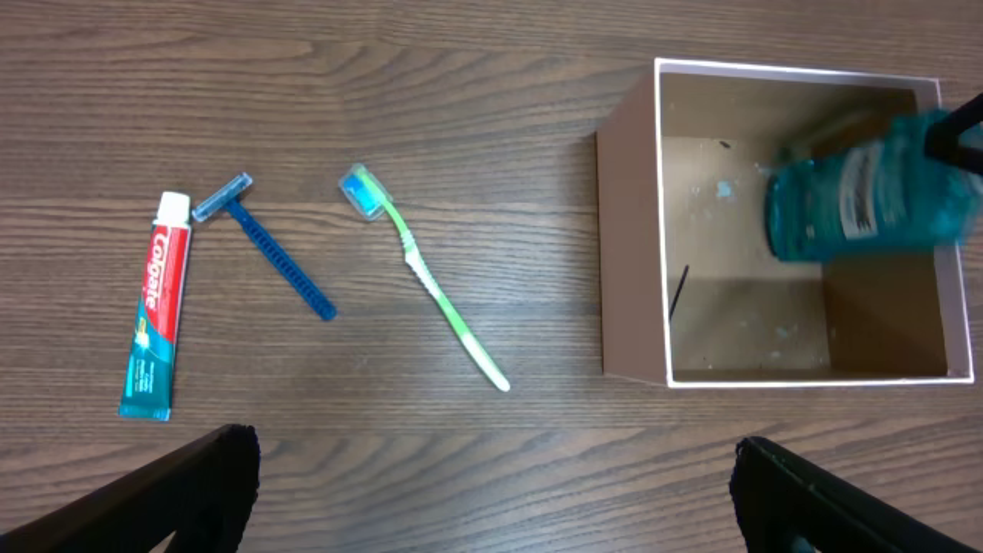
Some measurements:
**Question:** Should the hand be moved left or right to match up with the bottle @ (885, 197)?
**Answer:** Right, I think.

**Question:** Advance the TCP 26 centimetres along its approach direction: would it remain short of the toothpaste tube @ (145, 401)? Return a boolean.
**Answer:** false

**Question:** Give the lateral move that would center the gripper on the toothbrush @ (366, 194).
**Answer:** Something like 8.7 centimetres left.

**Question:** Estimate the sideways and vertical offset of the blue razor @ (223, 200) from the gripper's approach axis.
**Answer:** Aligning the claw with the blue razor @ (223, 200) in the gripper's own frame takes 17.8 centimetres left and 2.6 centimetres down.

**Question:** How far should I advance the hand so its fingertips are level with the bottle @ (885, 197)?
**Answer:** The bottle @ (885, 197) is 21.1 centimetres ahead.

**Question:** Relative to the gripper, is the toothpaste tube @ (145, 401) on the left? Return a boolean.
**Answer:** true

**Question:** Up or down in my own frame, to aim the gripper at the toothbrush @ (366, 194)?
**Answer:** To aim directly at the toothbrush @ (366, 194), the end effector must shift, in its own frame, down.

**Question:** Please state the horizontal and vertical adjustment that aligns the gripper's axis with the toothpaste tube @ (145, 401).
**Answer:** To line the gripper up with the toothpaste tube @ (145, 401) in its own frame, it should move 21.9 centimetres left and 13.5 centimetres down.

